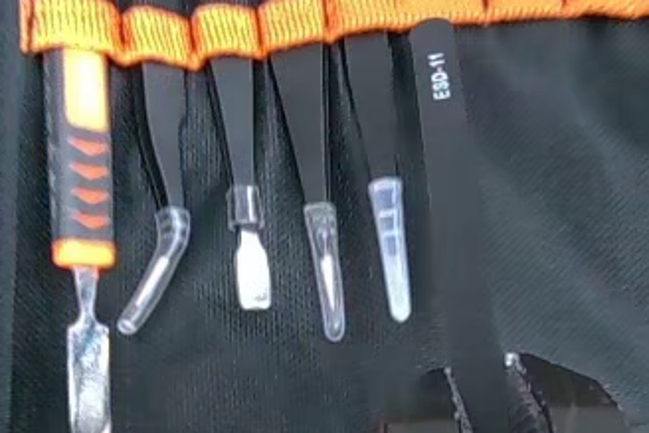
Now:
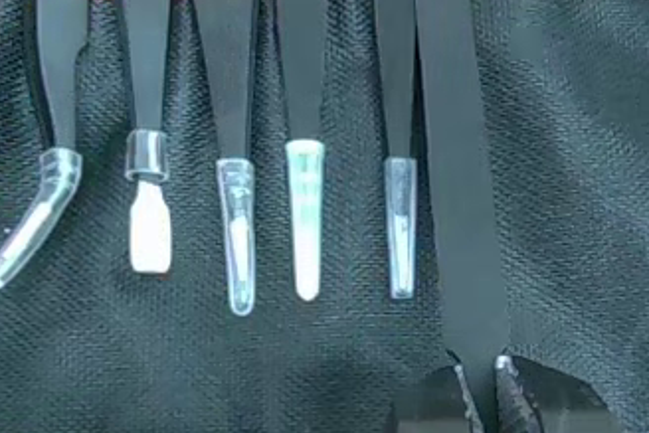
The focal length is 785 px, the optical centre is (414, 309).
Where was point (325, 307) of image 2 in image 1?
[419, 326]
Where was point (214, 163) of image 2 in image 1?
[302, 208]
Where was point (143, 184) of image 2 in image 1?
[243, 233]
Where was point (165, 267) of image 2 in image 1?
[267, 304]
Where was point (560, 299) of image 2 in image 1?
[616, 308]
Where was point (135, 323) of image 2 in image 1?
[251, 354]
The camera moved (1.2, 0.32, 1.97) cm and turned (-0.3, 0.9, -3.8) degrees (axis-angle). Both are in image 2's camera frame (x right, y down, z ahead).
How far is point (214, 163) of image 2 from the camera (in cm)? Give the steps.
Match in image 1: (302, 208)
Lens distortion: small
With the camera's turn undone = (302, 208) rotated by (0.3, -0.9, 3.8) degrees = (296, 196)
Parallax in x = 296 − 214 = 82 px
Pixels from centre = 296 − 414 = -118 px
Depth = (focal length × move right − pixels from centre × move ahead) ÷ parallax = (785 × 1.2 − (-118) × 1.97) ÷ 82 = (942 − (-232.46)) ÷ 82 = 1174.46 ÷ 82 = 14.3 cm
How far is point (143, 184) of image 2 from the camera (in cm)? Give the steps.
Match in image 1: (243, 233)
Lens distortion: small
With the camera's turn undone = (243, 233) rotated by (0.3, -0.9, 3.8) degrees = (236, 217)
Parallax in x = 236 − 143 = 93 px
Pixels from centre = 236 − 414 = -178 px
Depth = (focal length × move right − pixels from centre × move ahead) ÷ parallax = (785 × 1.2 − (-178) × 1.97) ÷ 93 = (942 − (-350.66)) ÷ 93 = 1292.66 ÷ 93 = 13.9 cm
